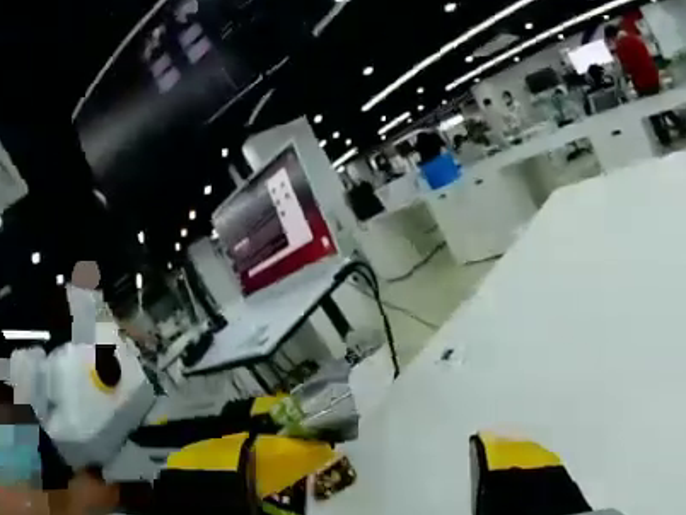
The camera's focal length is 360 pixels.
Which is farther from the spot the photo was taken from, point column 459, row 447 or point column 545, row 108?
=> Point column 545, row 108
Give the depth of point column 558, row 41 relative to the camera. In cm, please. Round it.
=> 442 cm
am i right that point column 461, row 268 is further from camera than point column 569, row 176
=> No
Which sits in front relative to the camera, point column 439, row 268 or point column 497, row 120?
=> Point column 439, row 268
